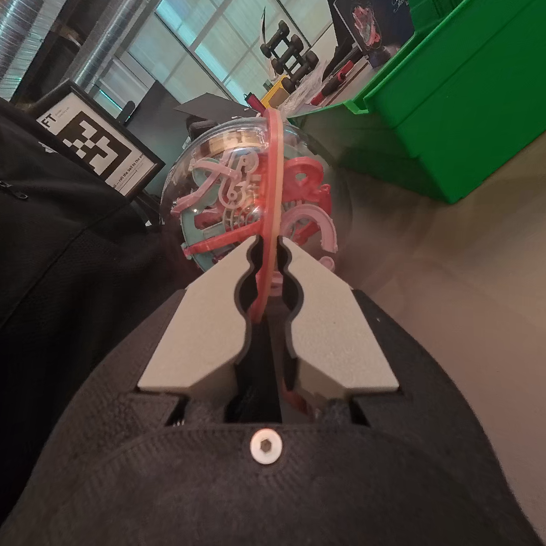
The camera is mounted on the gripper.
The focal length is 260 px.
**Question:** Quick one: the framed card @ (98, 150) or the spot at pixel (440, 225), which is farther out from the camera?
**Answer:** the framed card @ (98, 150)

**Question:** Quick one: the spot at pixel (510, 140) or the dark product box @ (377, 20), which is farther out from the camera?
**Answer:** the dark product box @ (377, 20)

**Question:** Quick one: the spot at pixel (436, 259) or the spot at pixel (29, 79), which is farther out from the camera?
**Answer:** the spot at pixel (29, 79)

